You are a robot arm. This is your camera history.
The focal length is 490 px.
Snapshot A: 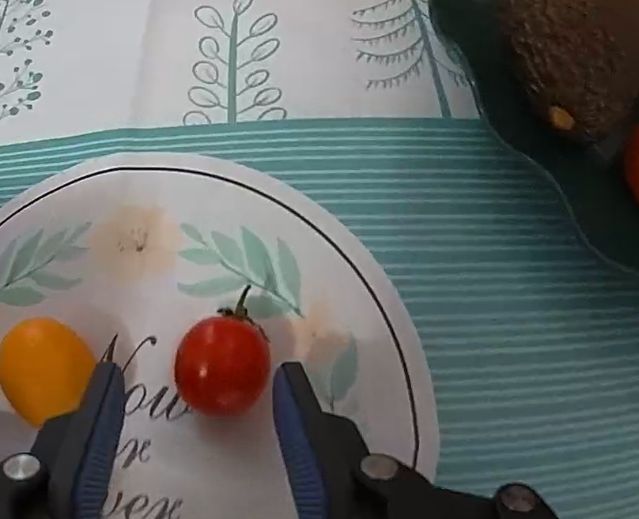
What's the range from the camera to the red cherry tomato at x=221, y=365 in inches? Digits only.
4.9
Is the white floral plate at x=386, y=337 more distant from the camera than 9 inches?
No.
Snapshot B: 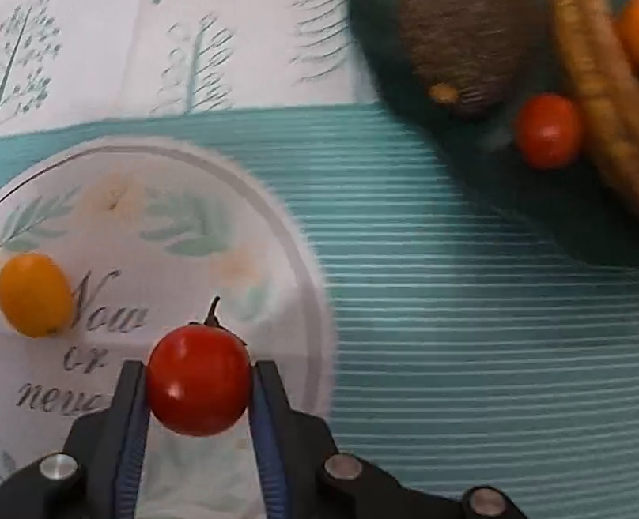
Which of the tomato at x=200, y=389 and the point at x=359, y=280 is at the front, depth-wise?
tomato at x=200, y=389
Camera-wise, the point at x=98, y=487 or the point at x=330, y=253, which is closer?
point at x=98, y=487
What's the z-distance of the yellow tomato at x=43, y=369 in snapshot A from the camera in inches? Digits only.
4.7
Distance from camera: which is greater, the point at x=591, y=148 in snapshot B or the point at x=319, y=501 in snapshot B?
point at x=591, y=148 in snapshot B
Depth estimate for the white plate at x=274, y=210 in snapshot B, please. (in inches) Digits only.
7.7
